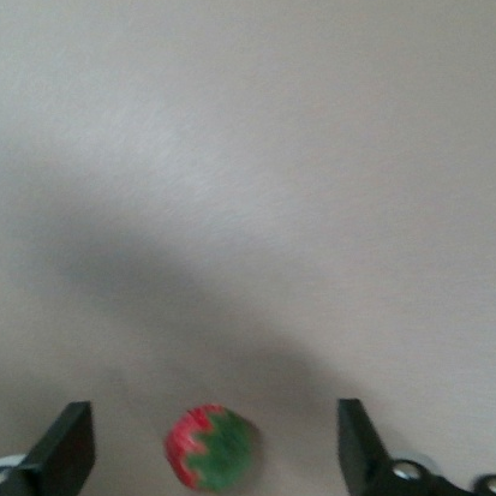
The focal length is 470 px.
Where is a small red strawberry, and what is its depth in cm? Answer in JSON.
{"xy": [208, 444], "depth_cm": 17.2}
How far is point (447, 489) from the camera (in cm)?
10.8
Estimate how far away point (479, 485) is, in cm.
10.1
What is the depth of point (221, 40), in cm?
22.7
